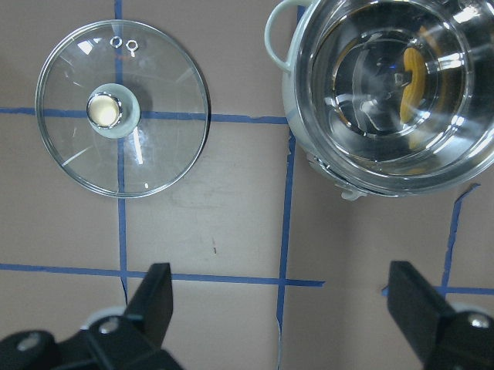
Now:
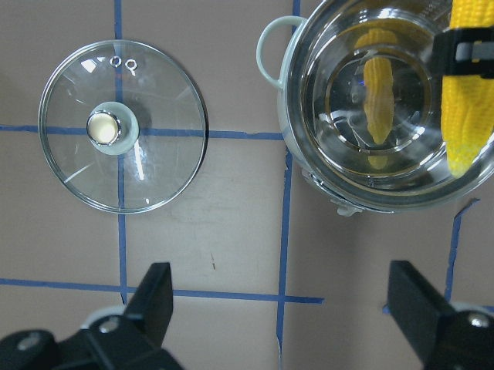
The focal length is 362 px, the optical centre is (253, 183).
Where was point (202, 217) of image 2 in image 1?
[204, 202]
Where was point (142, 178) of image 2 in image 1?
[142, 162]
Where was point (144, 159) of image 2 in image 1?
[146, 143]
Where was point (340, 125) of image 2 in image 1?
[345, 109]
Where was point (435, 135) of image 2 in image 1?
[439, 119]
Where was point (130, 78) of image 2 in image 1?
[130, 59]
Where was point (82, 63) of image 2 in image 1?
[79, 44]
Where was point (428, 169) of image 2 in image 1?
[433, 152]
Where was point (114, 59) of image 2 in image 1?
[114, 40]
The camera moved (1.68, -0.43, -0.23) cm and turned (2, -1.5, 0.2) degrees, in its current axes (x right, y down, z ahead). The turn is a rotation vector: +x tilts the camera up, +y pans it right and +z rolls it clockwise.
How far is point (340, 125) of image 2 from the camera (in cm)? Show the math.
Match in image 1: (345, 109)
Lens distortion: small
Corrected for the turn = (345, 109) rotated by (-2, 1.5, -0.2) degrees = (354, 121)
Disparity in x = 354 - 340 = 14 px
Pixels from centre = 354 - 253 = 101 px
Depth = (focal length · move right - pixels from centre · move ahead) / disparity = (362 · 1.68 - 101 · (-0.23)) / 14 = (608.16 - (-23.23)) / 14 = 631.39 / 14 = 45.1 cm
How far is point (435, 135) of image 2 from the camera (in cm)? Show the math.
Match in image 1: (439, 119)
Lens distortion: small
Corrected for the turn = (439, 119) rotated by (-2, 1.5, -0.2) degrees = (450, 130)
Disparity in x = 450 - 435 = 15 px
Pixels from centre = 450 - 253 = 197 px
Depth = (focal length · move right - pixels from centre · move ahead) / disparity = (362 · 1.68 - 197 · (-0.23)) / 15 = (608.16 - (-45.31)) / 15 = 653.47 / 15 = 43.6 cm
